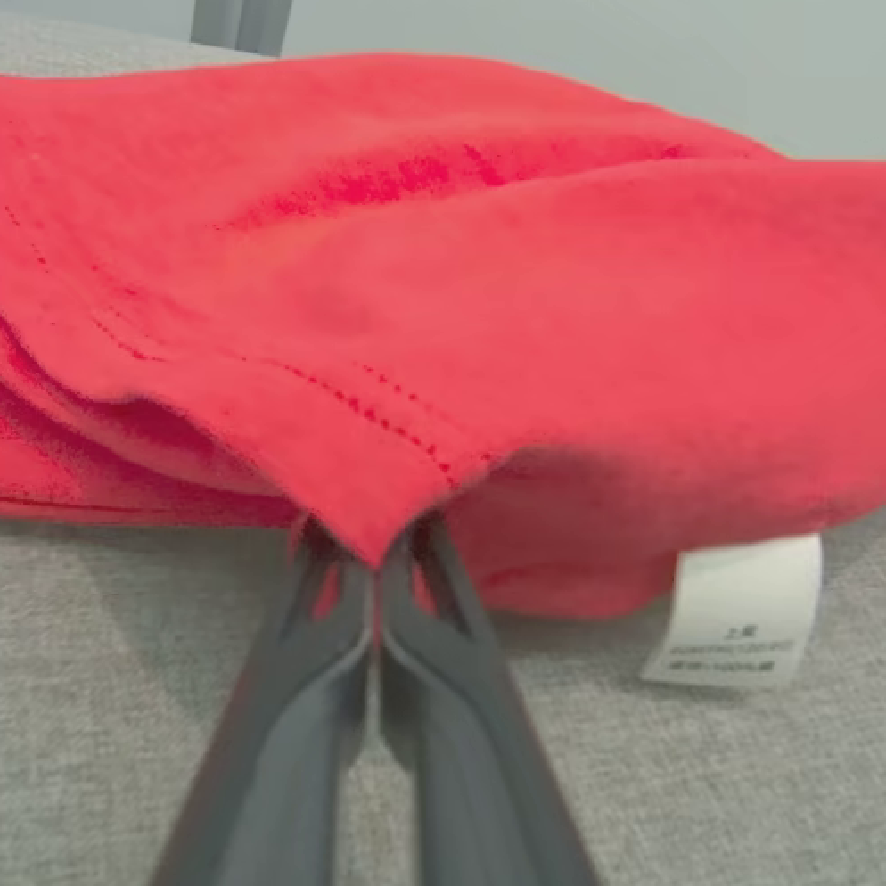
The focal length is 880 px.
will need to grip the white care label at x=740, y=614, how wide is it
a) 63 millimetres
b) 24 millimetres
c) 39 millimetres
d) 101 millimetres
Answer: b
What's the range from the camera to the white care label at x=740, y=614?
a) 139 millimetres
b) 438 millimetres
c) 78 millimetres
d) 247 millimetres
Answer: a
